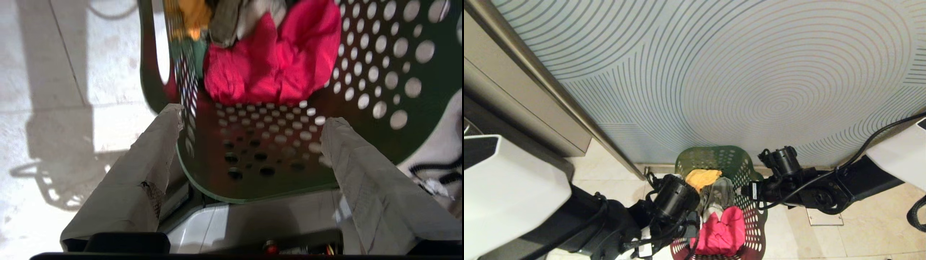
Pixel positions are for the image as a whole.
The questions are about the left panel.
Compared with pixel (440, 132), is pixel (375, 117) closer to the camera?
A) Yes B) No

A

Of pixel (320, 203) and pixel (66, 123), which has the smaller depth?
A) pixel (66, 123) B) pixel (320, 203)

B

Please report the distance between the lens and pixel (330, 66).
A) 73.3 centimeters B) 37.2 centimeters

B

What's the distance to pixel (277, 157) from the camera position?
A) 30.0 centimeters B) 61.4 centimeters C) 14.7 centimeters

A

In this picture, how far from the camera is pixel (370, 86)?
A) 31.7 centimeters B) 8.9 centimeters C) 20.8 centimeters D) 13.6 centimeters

A

